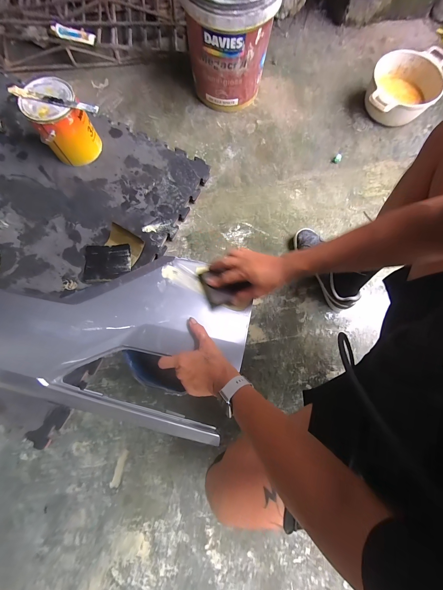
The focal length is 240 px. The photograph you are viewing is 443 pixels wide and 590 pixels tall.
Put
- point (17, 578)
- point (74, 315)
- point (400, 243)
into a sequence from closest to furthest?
point (400, 243)
point (74, 315)
point (17, 578)

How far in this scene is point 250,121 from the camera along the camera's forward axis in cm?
92.0

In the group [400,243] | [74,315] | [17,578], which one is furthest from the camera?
[17,578]

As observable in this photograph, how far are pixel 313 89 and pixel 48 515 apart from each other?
166.9 cm

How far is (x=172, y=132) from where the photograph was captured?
89.8 centimetres

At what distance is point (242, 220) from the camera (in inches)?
32.55

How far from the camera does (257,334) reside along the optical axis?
0.735 meters

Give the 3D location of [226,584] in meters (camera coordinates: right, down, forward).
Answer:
(0.012, 0.716, 0.588)

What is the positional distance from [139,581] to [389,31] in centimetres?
212.9

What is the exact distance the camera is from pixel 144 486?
63.0 centimetres

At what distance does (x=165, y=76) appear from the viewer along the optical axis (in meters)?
0.997

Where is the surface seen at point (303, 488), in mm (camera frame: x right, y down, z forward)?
(89, 210, 257)

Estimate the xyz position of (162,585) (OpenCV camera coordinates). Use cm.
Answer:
(-14.7, 72.3, 59.0)

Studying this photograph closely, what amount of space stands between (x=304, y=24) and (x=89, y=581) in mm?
2060

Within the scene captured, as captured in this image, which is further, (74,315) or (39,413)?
(39,413)

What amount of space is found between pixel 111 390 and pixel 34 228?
58.1 centimetres

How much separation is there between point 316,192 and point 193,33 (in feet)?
2.040

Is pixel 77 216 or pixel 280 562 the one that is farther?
pixel 77 216

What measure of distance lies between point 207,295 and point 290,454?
31.1 cm

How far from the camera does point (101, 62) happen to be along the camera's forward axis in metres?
0.960

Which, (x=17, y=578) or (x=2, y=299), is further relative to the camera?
(x=17, y=578)

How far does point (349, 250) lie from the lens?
1.269 ft

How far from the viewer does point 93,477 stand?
63.8 centimetres
